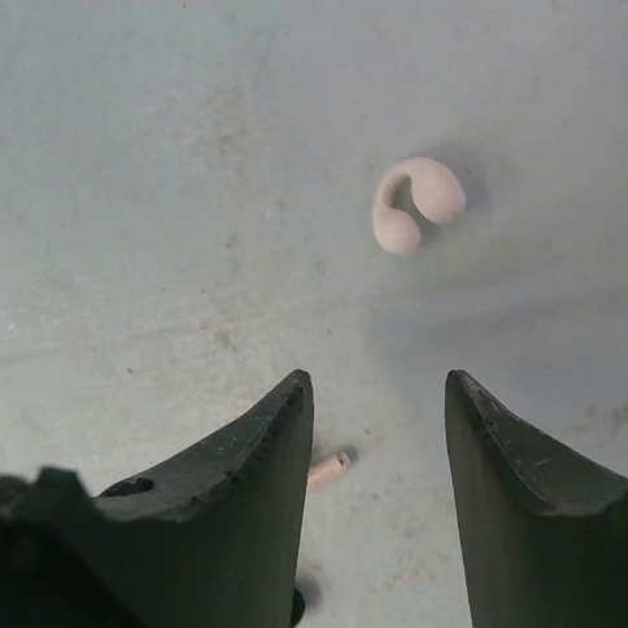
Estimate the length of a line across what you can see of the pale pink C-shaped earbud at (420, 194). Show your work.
Physical size ≈ 2.7 cm
Opposite edges: (374, 232), (451, 171)
Apparent size = √((451 − 374)² + (232 − 171)²) = 98 px
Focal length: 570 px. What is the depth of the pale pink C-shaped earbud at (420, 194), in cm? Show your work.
Depth = focal length × physical size / apparent size = 570 × 2.7 / 98 = 15.7 cm
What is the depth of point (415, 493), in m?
0.178
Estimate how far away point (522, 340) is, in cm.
16.4
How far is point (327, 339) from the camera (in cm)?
17.4
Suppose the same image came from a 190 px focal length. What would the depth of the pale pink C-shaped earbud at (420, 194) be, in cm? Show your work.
Depth = focal length × physical size / apparent size = 190 × 2.7 / 98 = 5.2 cm
